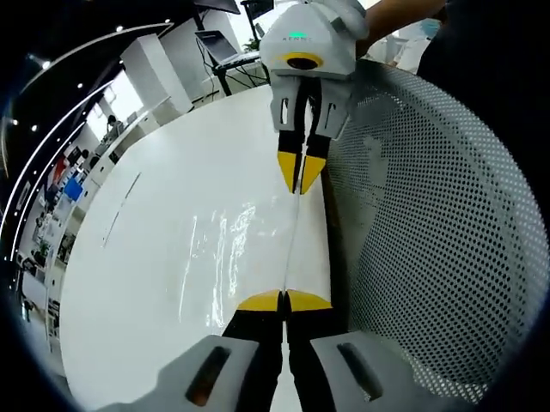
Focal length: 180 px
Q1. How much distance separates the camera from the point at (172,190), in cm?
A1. The depth is 34.7 centimeters.

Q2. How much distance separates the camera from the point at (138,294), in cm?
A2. The depth is 21.0 centimeters.

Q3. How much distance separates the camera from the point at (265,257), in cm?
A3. The depth is 20.6 centimeters.

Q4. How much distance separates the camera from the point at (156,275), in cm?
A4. The depth is 22.7 centimeters.

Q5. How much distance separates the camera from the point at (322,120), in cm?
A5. The depth is 15.6 centimeters.

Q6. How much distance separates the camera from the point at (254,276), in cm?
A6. The depth is 19.4 centimeters.

